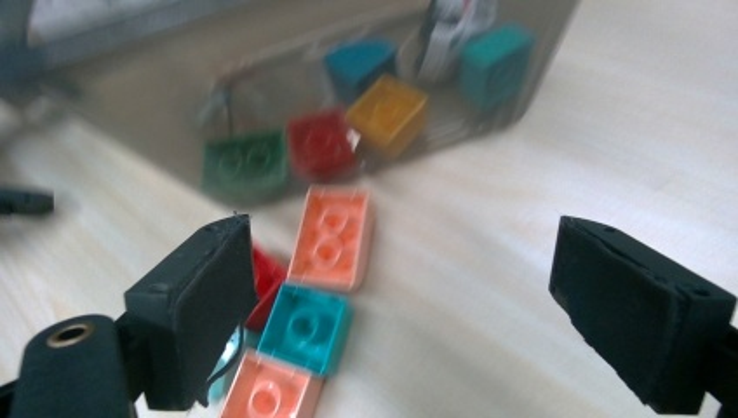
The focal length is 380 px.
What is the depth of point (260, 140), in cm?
16.5
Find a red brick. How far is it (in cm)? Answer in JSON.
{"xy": [265, 279], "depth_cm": 18.0}
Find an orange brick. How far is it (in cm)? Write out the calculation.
Position in the image: (333, 237)
Opposite edges: (323, 286), (345, 187)
Size in pixels = √((345 - 323)² + (286 - 187)²) = 101 px
True size ≈ 5.0 cm
Distance = focal length × true size / size in pixels = 380 × 5.0 / 101 = 18.8 cm
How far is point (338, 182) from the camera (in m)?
0.215
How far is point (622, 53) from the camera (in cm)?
22.6
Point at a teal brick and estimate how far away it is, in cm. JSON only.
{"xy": [307, 328], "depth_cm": 17.0}
